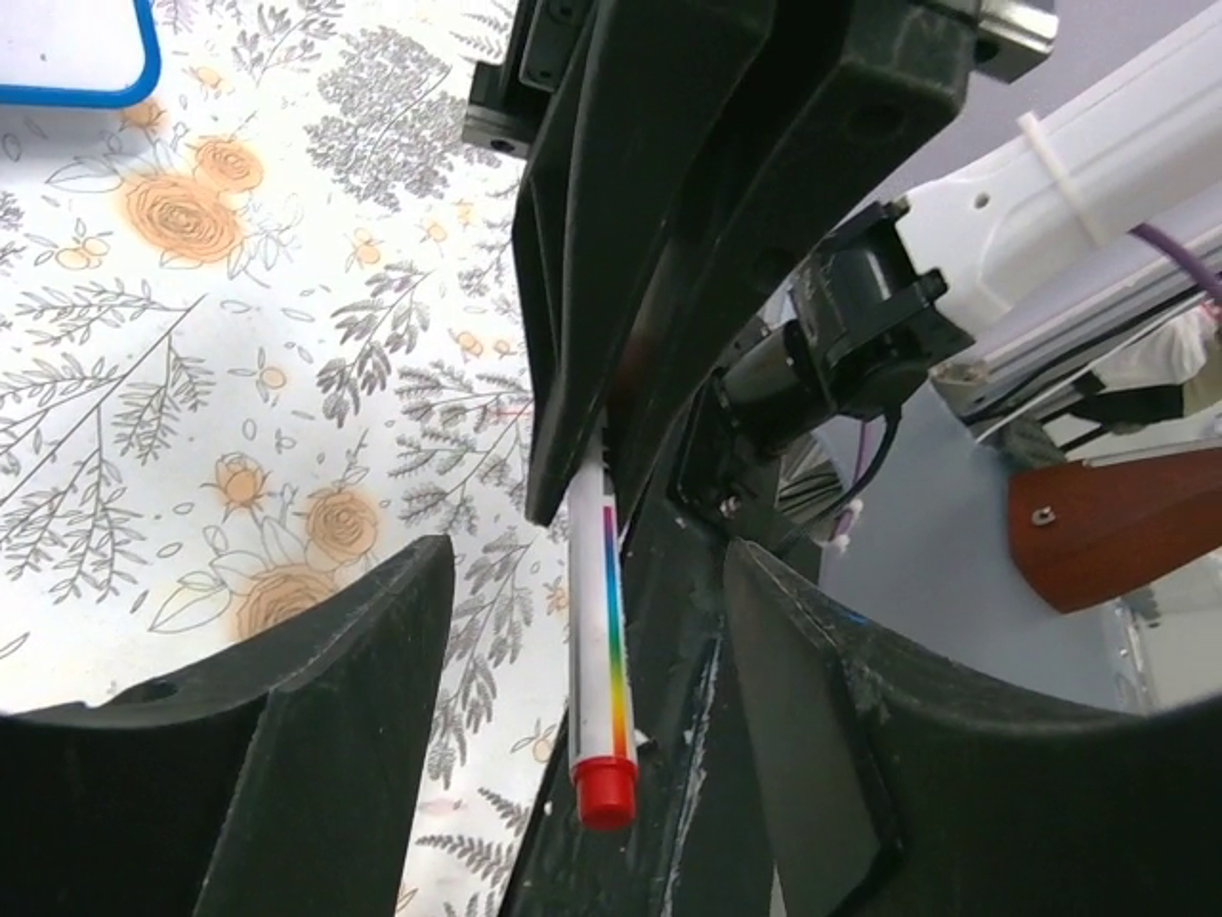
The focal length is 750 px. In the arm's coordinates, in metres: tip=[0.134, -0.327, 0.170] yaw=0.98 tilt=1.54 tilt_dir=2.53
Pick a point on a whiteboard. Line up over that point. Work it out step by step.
Whiteboard: at (69, 52)
Spot straight below the gripper: (589, 556)
Gap right in the picture ≈ -0.156 m
Gap up in the picture ≈ 0.194 m
Picture right, in the arm's axes = (cos(yaw), sin(yaw)) = (cos(0.98), sin(0.98)) = (0.557, 0.830)
Picture up, in the arm's axes = (-sin(yaw), cos(yaw)) = (-0.830, 0.557)
Move = gap right × picture right + gap up × picture up = -0.156 × (0.557, 0.830) + 0.194 × (-0.830, 0.557) = (-0.248, -0.021) m
Goal = tip + move = (0.134, -0.327) + (-0.248, -0.021) = (-0.114, -0.348) m
Distance to move = √((-0.248)² + (-0.021)²) = 0.249 m
Lined up before moving (within 0.02 m)? 0.249 ≥ 0.02, so no
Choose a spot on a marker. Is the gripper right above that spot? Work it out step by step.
Marker: at (600, 730)
Spot straight below the gripper: (589, 556)
Gap right in the picture ≈ -0.005 m
Gap up in the picture ≈ -0.038 m
Picture right, in the arm's axes = (cos(yaw), sin(yaw)) = (cos(0.98), sin(0.98)) = (0.557, 0.830)
Picture up, in the arm's axes = (-sin(yaw), cos(yaw)) = (-0.830, 0.557)
Move = gap right × picture right + gap up × picture up = -0.005 × (0.557, 0.830) + (-0.038) × (-0.830, 0.557) = (0.029, -0.025) m
Goal = tip + move = (0.134, -0.327) + (0.029, -0.025) = (0.163, -0.352) m
Distance to move = √(0.029² + (-0.025)²) = 0.038 m
Lined up (within 0.02 m)? 0.038 ≥ 0.02, so no
